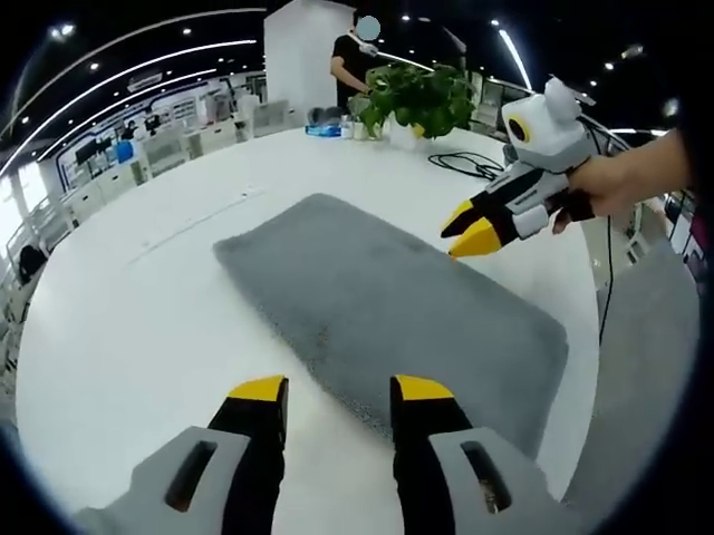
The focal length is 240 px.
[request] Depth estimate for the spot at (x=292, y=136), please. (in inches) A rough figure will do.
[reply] Close to 31 in.
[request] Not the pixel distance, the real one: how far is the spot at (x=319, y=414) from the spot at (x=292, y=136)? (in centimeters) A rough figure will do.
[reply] I'd say 93 cm.
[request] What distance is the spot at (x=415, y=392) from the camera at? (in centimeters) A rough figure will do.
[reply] The depth is 9 cm.
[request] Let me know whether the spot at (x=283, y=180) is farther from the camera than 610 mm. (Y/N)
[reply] N
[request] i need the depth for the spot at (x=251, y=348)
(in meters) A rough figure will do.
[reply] About 0.18 m.
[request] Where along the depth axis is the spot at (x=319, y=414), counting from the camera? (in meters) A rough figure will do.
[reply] 0.14 m, roughly.
